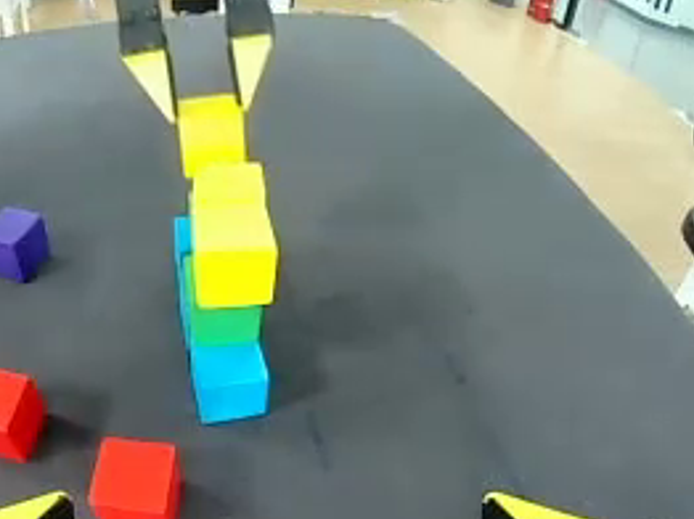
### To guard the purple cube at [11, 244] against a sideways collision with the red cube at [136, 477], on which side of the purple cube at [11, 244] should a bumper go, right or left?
right

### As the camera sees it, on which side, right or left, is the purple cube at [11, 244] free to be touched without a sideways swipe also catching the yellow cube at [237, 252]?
left

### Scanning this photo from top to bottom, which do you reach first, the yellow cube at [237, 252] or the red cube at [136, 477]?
the yellow cube

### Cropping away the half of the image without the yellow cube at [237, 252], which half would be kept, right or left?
left

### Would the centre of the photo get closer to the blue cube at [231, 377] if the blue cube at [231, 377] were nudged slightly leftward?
no

